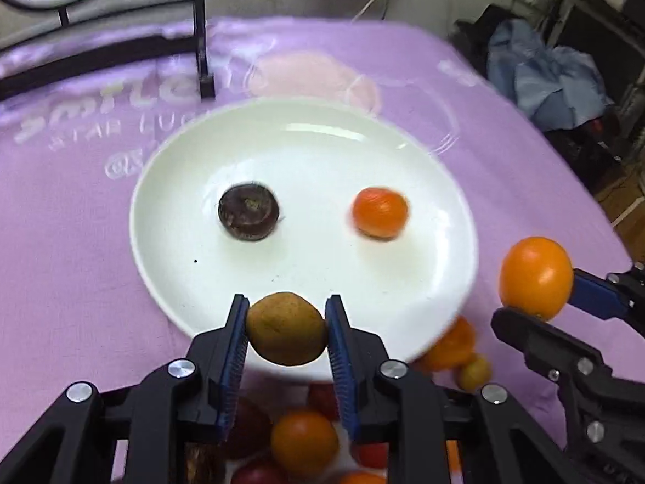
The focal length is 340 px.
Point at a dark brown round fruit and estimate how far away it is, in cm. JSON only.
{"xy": [246, 207], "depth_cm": 23.6}
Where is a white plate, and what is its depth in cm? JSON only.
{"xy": [316, 152], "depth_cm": 30.6}
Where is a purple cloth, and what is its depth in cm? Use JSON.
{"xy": [9, 291], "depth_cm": 19.8}
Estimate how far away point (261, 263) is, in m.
0.234
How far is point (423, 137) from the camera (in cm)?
33.9
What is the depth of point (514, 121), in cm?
39.7
